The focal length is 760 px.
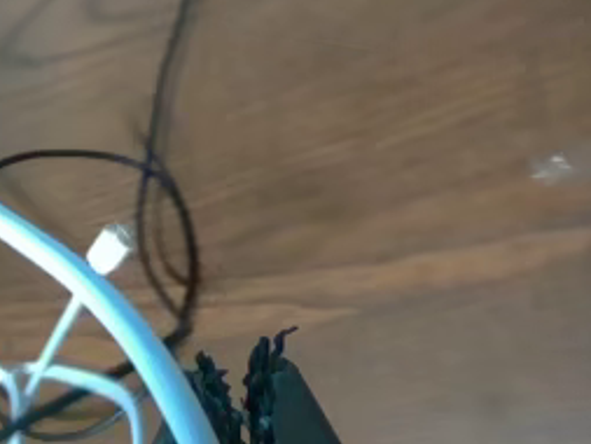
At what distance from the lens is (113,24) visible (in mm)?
499

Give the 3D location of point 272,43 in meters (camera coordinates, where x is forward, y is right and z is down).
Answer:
(0.435, -0.014, -0.104)

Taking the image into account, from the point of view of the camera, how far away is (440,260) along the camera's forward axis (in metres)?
0.37

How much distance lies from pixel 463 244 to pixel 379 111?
8.2 centimetres

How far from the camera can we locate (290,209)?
410 mm

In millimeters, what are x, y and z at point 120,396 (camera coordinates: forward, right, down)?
(439, -102, 100)

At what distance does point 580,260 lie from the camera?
0.34 meters

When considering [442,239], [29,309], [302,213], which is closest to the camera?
[442,239]

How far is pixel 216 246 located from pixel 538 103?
0.18 metres

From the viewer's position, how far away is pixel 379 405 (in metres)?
0.37

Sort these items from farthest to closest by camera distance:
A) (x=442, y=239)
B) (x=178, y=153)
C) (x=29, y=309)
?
(x=29, y=309)
(x=178, y=153)
(x=442, y=239)

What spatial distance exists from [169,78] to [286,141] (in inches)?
3.93

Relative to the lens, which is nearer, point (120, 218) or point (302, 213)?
point (302, 213)

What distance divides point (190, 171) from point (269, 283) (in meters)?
0.09

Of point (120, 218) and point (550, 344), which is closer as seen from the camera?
point (550, 344)

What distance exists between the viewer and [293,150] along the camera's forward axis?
0.41 metres

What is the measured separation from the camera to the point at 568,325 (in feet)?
1.11

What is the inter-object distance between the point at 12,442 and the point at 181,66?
10.16 inches

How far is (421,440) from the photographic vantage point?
35.8cm

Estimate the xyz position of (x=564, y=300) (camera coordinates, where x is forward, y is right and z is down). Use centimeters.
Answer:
(34.0, 11.3, 3.2)

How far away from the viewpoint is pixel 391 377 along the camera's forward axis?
14.54 inches

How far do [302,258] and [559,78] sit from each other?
0.15 meters
